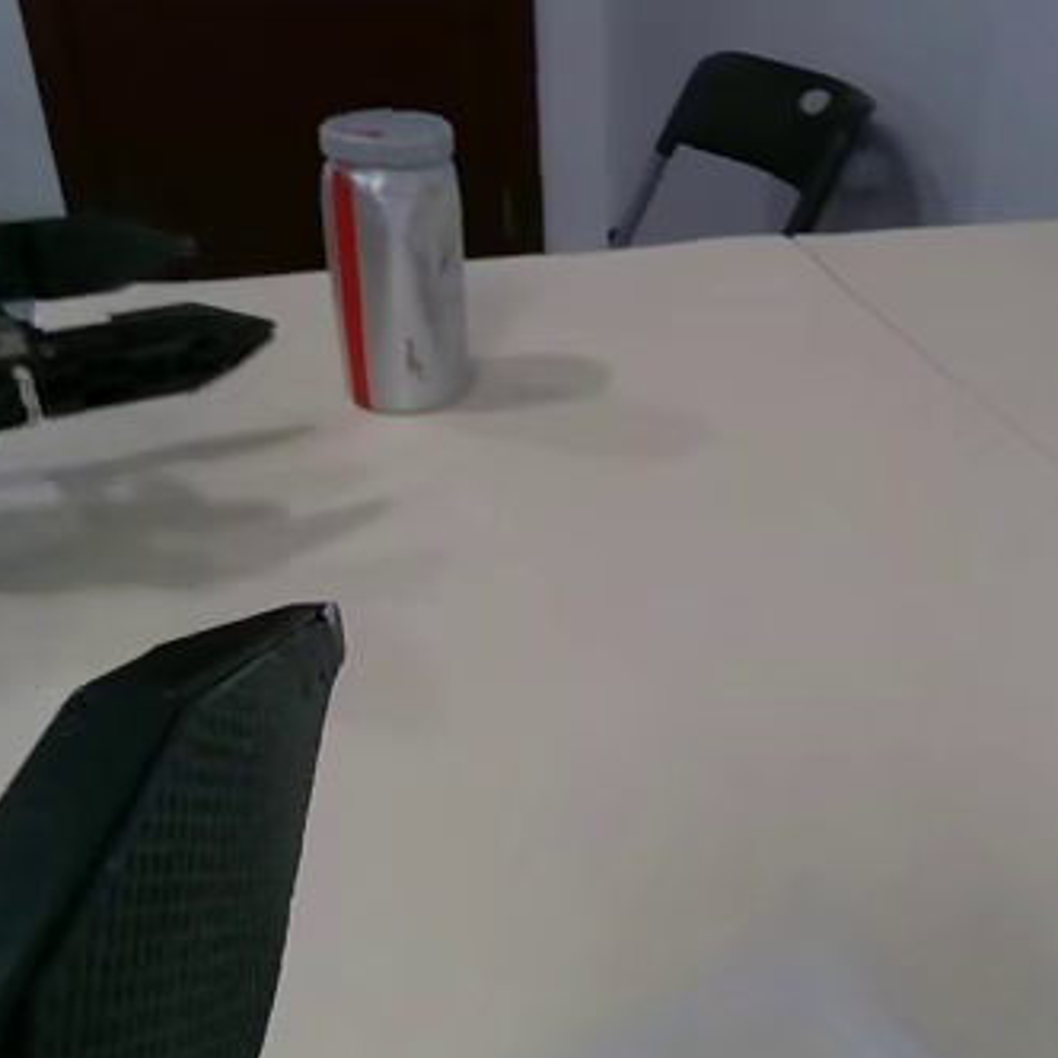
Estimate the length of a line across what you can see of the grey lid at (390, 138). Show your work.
Physical size: about 5.0 cm
Edges: (320, 138), (454, 138)
Size in pixels = 454 - 320 = 134 px
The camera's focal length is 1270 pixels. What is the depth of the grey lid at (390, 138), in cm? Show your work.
Depth = focal length * physical size / size in pixels = 1270 * 5.0 / 134 = 47.4 cm
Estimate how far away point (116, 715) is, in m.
0.074
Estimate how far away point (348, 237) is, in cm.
48.8
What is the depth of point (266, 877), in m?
0.083
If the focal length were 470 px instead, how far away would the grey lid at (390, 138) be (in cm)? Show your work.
Depth = focal length * physical size / size in pixels = 470 * 5.0 / 134 = 17.5 cm
